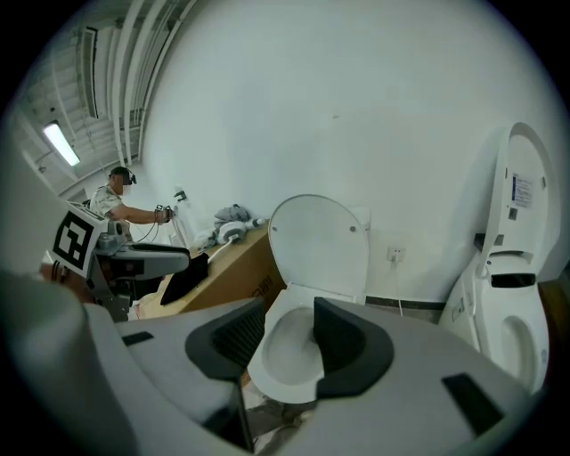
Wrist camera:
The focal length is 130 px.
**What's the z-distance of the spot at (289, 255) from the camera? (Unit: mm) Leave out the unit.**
522

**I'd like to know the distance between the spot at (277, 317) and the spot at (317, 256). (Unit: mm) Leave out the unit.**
306

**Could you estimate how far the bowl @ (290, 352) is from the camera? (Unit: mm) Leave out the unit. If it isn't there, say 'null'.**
477

